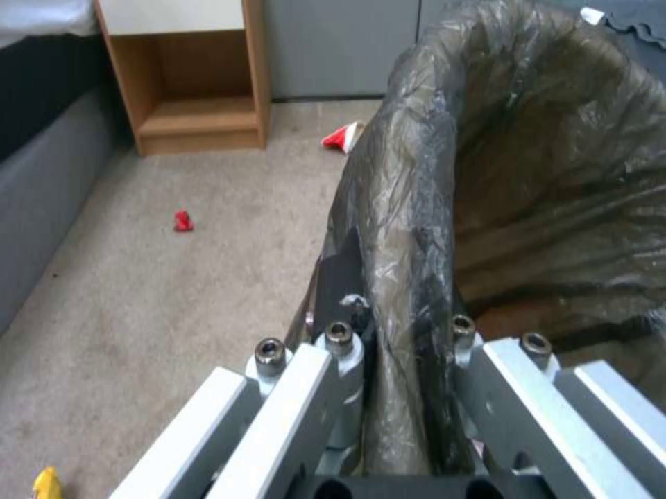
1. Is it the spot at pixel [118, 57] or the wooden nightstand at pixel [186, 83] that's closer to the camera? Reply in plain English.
Looking at the spot at pixel [118, 57] and the wooden nightstand at pixel [186, 83], the camera sits closer to the spot at pixel [118, 57].
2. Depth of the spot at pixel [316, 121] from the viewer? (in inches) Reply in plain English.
The camera is separated from the spot at pixel [316, 121] by 47.5 inches.
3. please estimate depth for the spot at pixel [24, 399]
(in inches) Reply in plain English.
The spot at pixel [24, 399] has a depth from the camera of 21.1 inches.
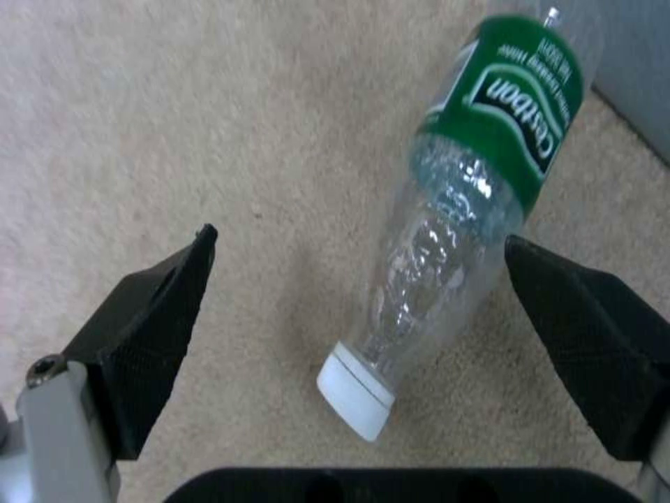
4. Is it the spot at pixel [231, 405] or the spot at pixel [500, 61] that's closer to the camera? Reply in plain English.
Looking at the spot at pixel [231, 405] and the spot at pixel [500, 61], the camera sits closer to the spot at pixel [500, 61].
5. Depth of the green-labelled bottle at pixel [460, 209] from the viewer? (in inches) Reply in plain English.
The camera is separated from the green-labelled bottle at pixel [460, 209] by 5.2 inches.
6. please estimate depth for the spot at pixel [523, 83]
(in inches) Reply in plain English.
The spot at pixel [523, 83] has a depth from the camera of 5.3 inches.
